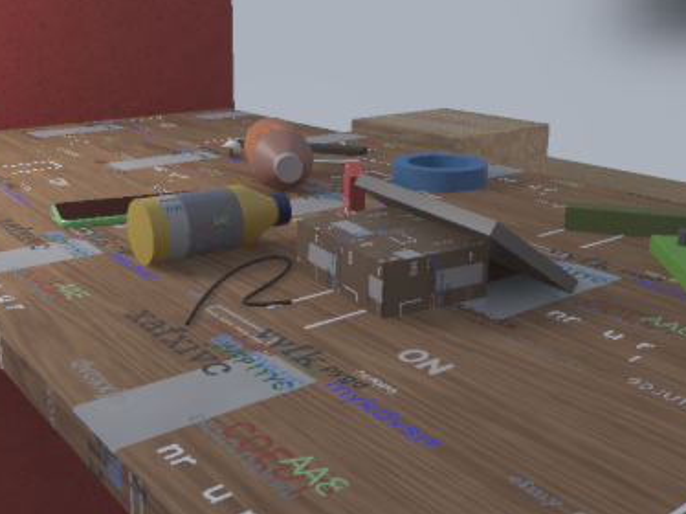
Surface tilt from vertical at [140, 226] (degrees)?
1 degree.

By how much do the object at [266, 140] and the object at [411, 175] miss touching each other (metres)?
0.10 m.

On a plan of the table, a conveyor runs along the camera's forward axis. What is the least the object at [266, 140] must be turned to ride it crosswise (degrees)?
78 degrees.

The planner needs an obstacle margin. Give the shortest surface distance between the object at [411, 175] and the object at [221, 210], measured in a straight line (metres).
0.23 m.

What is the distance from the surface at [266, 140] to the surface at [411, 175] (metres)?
0.17 m.

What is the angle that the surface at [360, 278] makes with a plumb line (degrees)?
0 degrees.

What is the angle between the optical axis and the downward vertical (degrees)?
72 degrees.

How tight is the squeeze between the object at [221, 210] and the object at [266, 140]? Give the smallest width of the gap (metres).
0.13 m.

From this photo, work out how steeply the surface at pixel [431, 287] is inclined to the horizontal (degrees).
90 degrees.

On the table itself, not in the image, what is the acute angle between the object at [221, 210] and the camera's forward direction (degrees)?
53 degrees.

